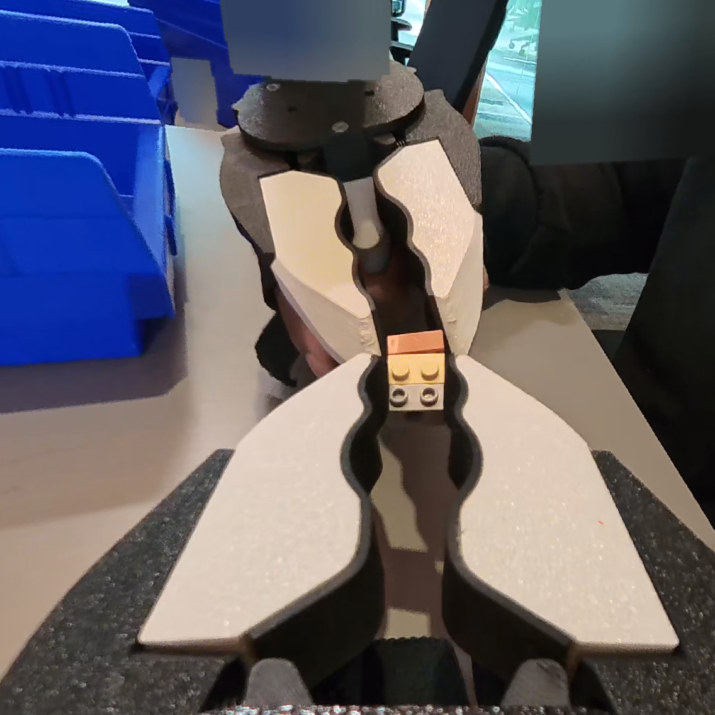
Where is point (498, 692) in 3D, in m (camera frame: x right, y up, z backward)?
(0.047, -0.112, -0.154)

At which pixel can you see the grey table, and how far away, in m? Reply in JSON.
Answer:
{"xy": [6, 456], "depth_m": 0.217}

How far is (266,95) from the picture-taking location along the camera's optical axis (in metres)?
0.216

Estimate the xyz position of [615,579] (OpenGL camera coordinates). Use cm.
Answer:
(3.6, -3.1, -6.4)

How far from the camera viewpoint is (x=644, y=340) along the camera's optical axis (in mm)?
296

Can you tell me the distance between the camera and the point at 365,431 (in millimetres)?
101

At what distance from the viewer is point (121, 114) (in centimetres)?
37.6

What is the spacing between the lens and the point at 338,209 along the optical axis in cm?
17.8

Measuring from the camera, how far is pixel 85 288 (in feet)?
0.770

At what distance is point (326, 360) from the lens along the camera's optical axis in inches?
7.14

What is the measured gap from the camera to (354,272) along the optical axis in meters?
0.160

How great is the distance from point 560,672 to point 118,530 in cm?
18.2
